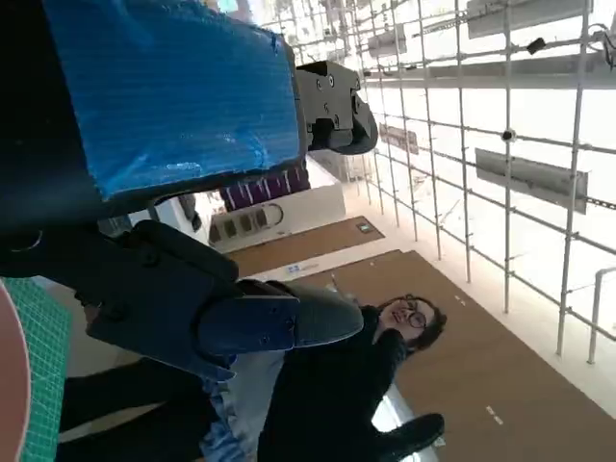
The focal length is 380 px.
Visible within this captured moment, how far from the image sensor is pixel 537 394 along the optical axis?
2.074 m

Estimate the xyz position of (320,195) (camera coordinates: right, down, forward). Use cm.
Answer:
(17.9, -47.2, 474.7)

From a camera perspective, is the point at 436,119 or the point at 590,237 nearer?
the point at 590,237

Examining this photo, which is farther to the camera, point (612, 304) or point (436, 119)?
point (436, 119)

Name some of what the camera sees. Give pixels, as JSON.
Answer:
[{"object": "person", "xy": [356, 376]}]

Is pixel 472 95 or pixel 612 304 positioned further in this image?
pixel 472 95

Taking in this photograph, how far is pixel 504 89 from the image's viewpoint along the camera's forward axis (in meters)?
2.843

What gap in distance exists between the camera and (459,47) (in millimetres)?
3154

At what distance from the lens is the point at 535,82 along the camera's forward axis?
8.383 feet

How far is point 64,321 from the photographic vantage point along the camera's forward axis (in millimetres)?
475

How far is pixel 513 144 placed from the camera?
2.923 m

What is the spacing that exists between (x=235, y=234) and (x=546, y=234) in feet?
10.699

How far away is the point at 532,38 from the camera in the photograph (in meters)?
2.499

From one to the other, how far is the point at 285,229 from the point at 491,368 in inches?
117.00

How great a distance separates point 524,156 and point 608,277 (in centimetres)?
103.4

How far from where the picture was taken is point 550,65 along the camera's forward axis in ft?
7.950

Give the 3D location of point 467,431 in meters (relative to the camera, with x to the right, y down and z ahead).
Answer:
(0.829, 1.024, 1.931)

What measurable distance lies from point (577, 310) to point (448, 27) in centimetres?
249.4
